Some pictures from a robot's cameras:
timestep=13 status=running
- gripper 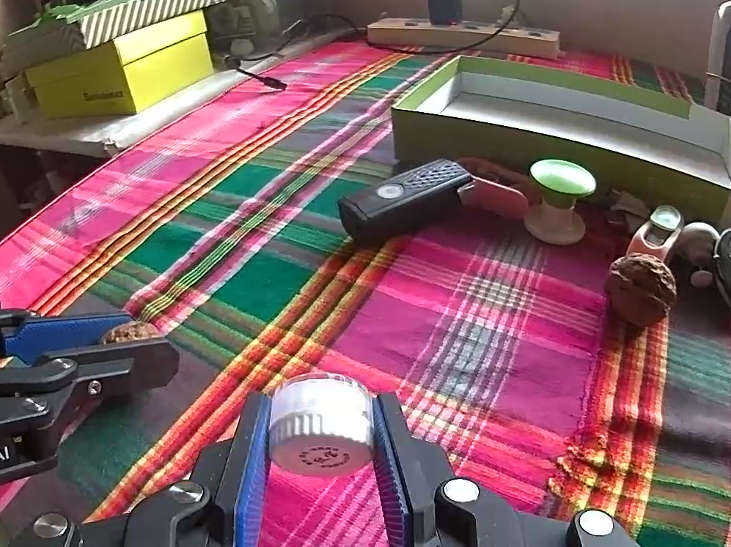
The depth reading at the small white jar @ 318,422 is 100 millimeters.
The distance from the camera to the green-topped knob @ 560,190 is 179 millimeters.
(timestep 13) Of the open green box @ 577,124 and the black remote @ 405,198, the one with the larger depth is the open green box.
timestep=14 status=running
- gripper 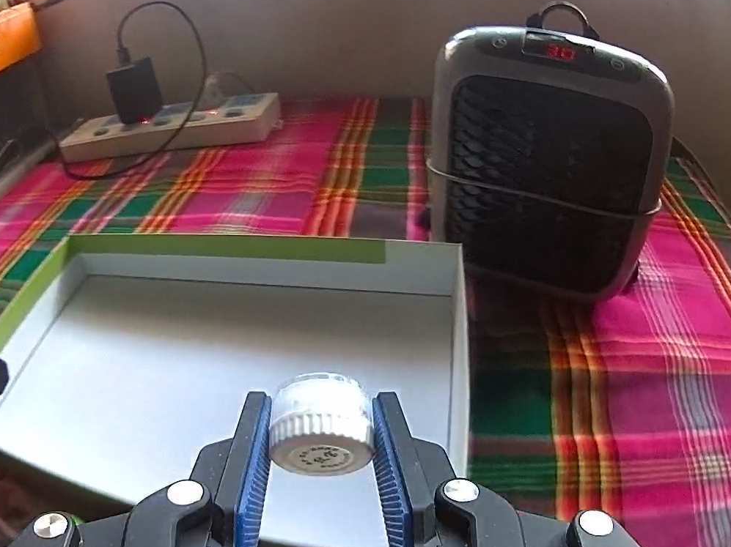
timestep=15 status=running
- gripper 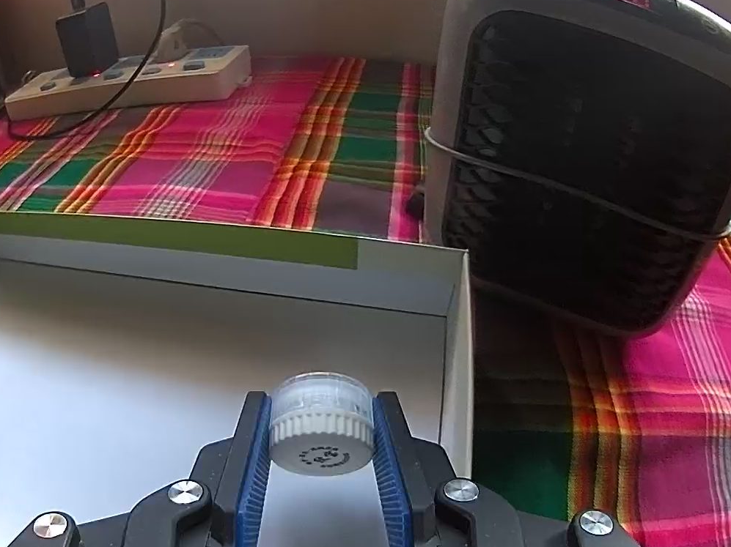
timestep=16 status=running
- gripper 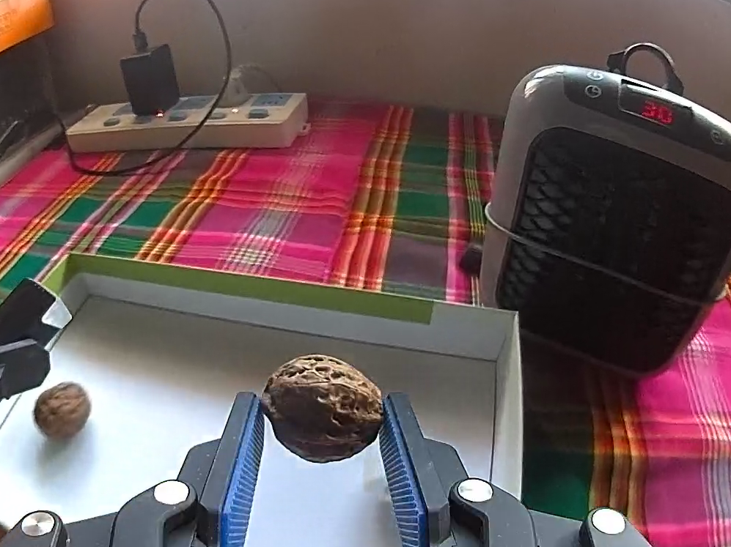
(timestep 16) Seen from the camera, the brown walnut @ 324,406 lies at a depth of 105 millimeters.
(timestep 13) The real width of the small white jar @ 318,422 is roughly 25 millimeters.
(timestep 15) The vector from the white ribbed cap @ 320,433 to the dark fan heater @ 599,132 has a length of 116 millimeters.
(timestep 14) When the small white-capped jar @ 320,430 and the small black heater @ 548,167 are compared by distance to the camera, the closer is the small white-capped jar.
